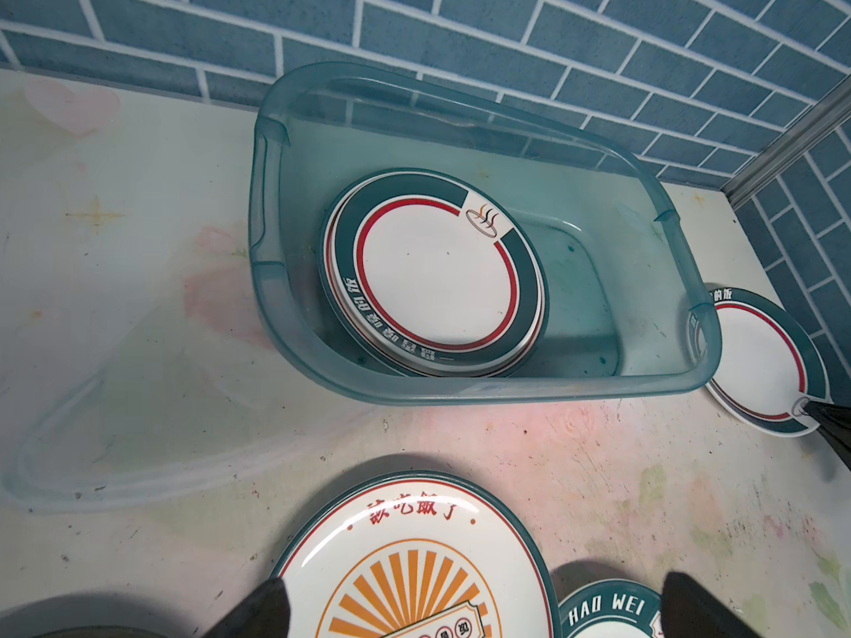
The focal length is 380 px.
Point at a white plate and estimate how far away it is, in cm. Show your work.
Location: (414, 574)
Edges: (279, 575), (547, 575)
Span in pixels = 547 - 279 = 268 px
True span: about 16.8 cm
Distance from the camera = focal length * true span / span in pixels = 380 * 16.8 / 268 = 23.8 cm
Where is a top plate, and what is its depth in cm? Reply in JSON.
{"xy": [769, 366], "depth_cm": 47.3}
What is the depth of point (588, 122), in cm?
47.9
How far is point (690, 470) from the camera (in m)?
0.378
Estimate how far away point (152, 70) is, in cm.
32.2
